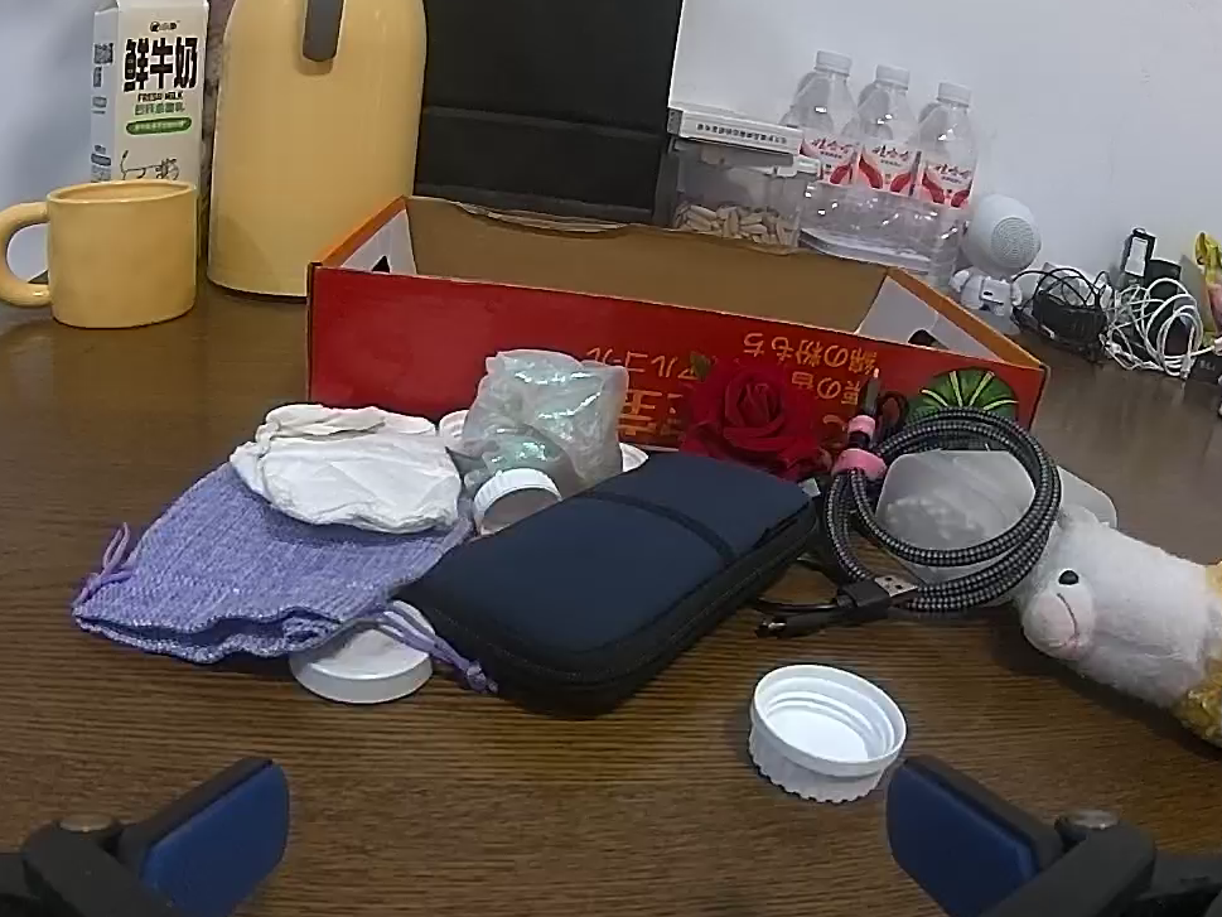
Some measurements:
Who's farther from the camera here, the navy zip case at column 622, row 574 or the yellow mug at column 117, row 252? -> the yellow mug
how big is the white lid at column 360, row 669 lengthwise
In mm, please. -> 35 mm
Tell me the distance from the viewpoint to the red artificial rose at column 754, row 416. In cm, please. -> 35.7 cm
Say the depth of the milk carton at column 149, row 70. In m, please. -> 0.563 m
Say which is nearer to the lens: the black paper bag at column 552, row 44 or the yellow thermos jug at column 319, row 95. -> the yellow thermos jug
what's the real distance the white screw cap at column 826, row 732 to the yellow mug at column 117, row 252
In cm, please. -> 45.8 cm
